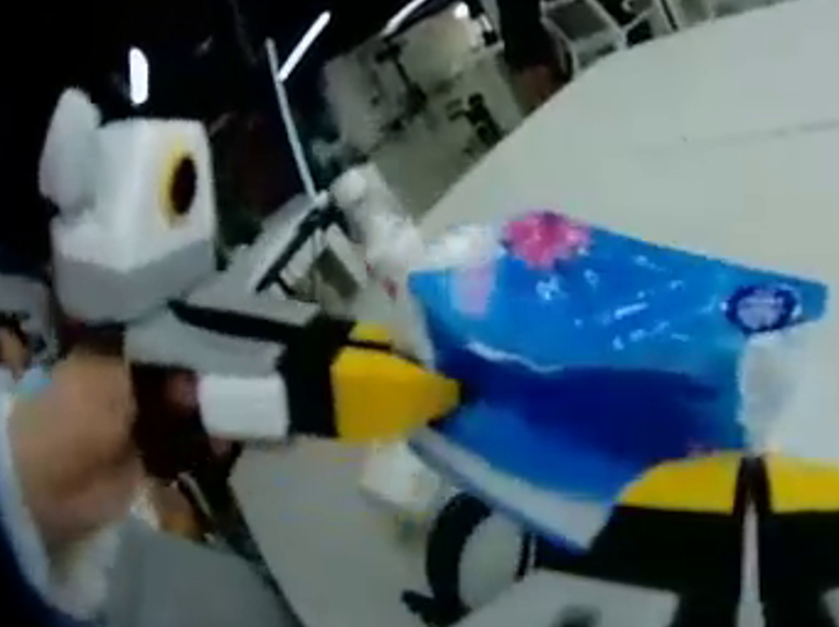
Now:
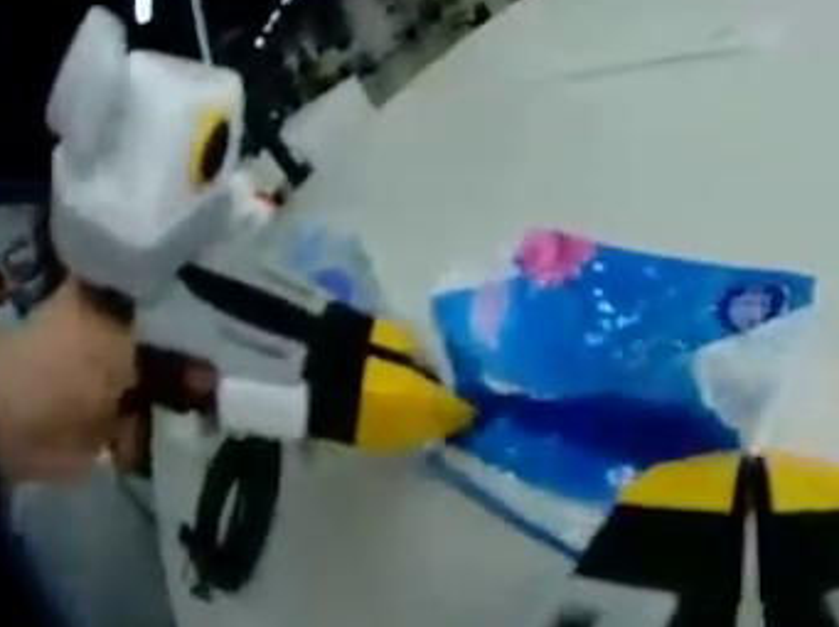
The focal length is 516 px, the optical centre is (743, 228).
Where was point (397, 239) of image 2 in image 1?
hidden
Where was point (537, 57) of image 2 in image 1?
[662, 129]
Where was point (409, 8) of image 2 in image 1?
[392, 100]
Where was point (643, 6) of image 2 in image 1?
[750, 82]
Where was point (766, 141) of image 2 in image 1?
out of view
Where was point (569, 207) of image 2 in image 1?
[827, 230]
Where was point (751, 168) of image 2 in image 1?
out of view
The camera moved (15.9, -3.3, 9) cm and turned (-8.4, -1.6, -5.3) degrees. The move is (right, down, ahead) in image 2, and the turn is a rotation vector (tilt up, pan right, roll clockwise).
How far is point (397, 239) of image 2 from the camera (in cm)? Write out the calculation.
Match in image 1: hidden, so can't triangulate
Depth ≈ 30.4 cm
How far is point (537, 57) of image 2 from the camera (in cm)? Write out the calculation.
Match in image 1: (662, 129)
Lens distortion: too large to triangulate
Depth ≈ 51.4 cm
